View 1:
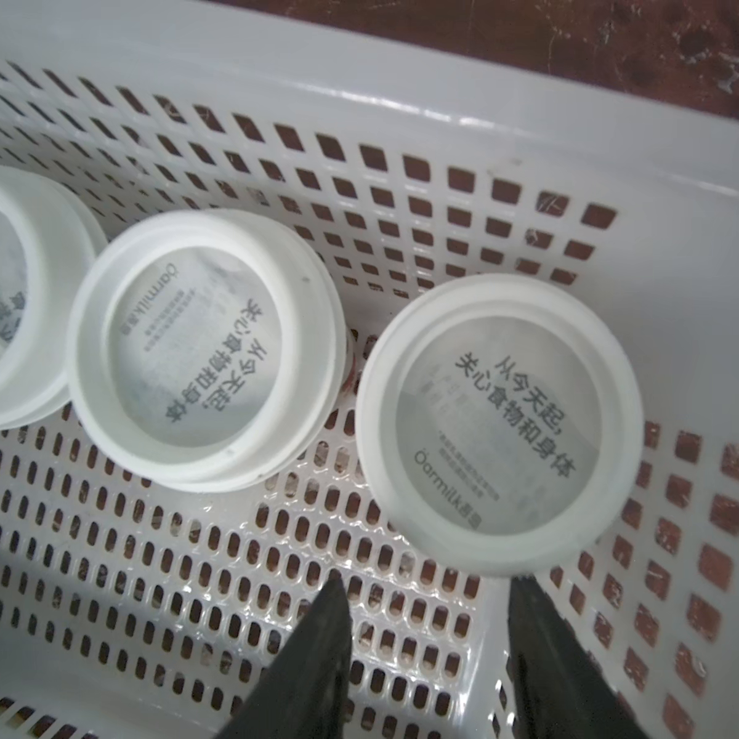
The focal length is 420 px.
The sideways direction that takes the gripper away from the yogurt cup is left.
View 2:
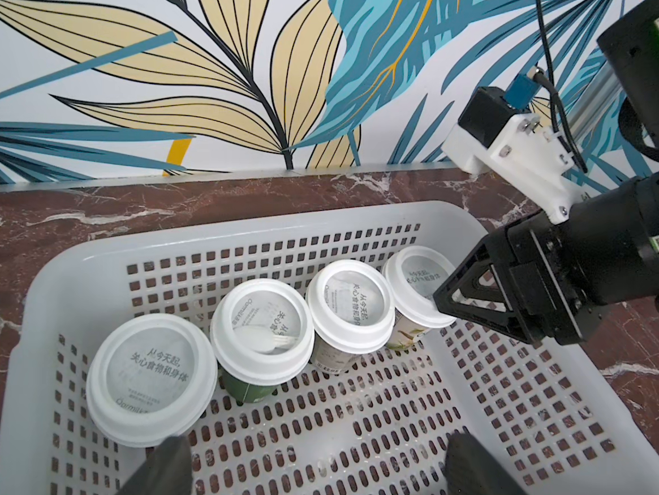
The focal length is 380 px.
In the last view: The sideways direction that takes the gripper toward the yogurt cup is left.
